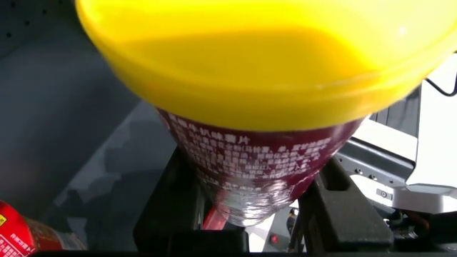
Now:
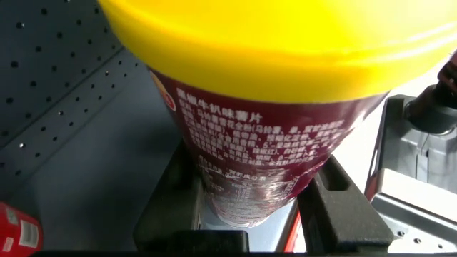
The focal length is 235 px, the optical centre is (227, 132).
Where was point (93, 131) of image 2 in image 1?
[37, 44]
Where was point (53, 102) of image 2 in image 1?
out of view
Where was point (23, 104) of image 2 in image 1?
out of view
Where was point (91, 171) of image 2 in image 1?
[33, 82]
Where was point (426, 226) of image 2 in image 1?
[381, 164]
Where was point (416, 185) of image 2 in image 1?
[376, 127]
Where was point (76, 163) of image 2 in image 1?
[15, 74]
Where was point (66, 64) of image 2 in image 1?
out of view
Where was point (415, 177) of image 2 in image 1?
[375, 120]
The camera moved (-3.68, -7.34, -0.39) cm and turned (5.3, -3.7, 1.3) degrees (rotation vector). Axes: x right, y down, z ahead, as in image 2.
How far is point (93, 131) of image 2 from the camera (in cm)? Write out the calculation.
Same point in image 1: (37, 44)
Lens distortion: small
Corrected for the turn = (37, 44) rotated by (-5.3, 3.7, -1.3) degrees = (64, 75)
Disparity in y = 75 - 131 = -56 px
Pixels from centre = 75 - 132 = -57 px
Depth = (focal length × move down - pixels from centre × move ahead) / disparity = (235 × (-7.34) - (-57) × (-0.39)) / (-56) = (-1724.9 - 22.23) / (-56) = -1747.13 / (-56) = 31.2 cm
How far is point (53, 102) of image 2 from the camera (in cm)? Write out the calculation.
Same point in image 1: out of view, so can't triangulate
Depth ≈ 26.4 cm
